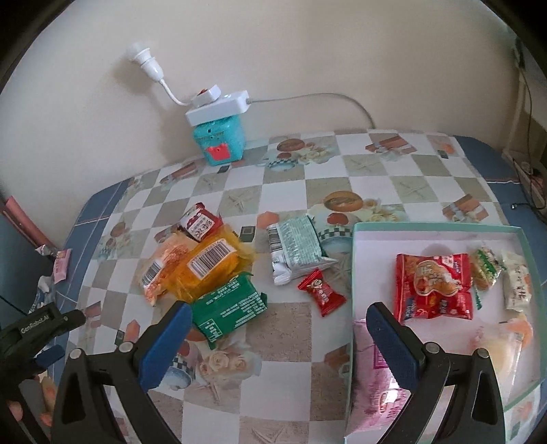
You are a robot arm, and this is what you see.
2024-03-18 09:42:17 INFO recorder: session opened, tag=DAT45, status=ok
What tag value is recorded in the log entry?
DAT45
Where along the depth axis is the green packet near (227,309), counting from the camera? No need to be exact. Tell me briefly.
About 19 cm.
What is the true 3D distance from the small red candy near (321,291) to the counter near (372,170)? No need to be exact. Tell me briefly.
Estimated: 22 cm.
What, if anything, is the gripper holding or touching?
The gripper does not appear to be holding anything.
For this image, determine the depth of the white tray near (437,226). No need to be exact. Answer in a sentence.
It's 19 cm away.
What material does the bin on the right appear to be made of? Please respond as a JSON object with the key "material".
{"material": "plastic"}
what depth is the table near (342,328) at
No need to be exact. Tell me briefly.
Close to 18 cm.
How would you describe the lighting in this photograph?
The scene is brightly and fairly evenly lit.
